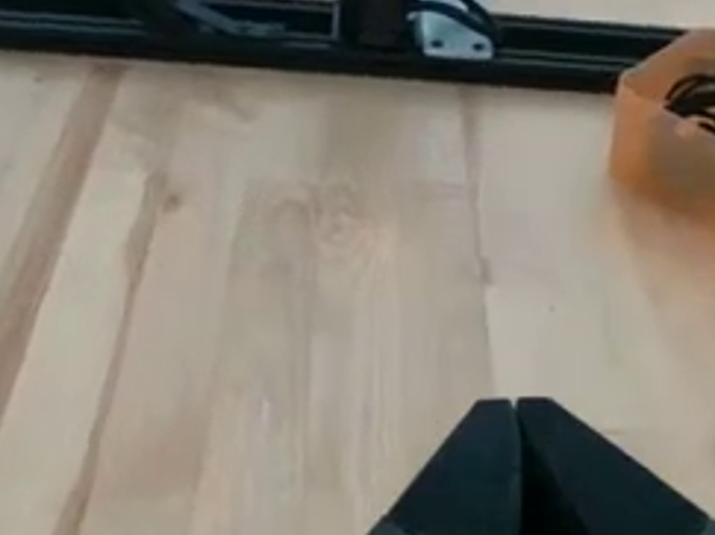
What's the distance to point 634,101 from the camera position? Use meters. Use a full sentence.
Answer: Along the camera's viewing axis, point 634,101 is 0.589 metres out.
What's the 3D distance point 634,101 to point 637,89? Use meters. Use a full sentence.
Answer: distance from point 634,101 to point 637,89 is roughly 0.013 metres
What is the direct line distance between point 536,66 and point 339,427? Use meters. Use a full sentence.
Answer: The 3D distance between point 536,66 and point 339,427 comes to 0.343 metres.
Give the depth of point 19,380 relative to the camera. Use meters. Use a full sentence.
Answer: The depth of point 19,380 is 0.465 metres.
